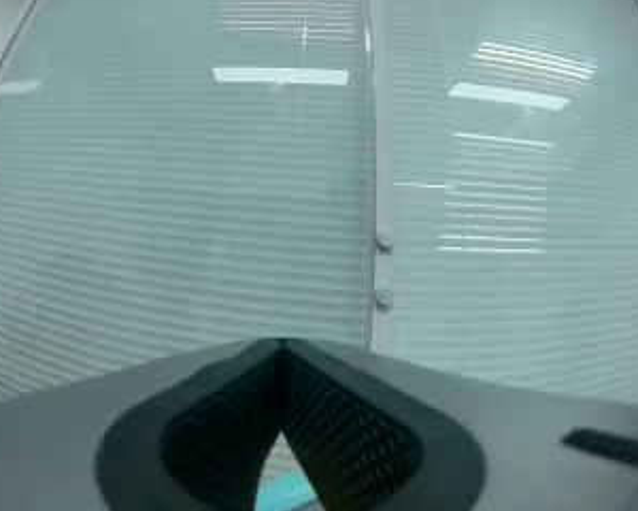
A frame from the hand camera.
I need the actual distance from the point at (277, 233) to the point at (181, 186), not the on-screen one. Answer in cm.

Close to 20.0 centimetres.

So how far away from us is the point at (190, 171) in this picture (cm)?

Roughly 54.7 centimetres.

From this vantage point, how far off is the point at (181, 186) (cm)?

Looks like 54.3 centimetres.

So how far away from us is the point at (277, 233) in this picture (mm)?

550 millimetres.

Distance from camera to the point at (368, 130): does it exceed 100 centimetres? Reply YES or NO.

NO.

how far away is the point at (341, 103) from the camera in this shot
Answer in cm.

Estimated at 57.7 centimetres.

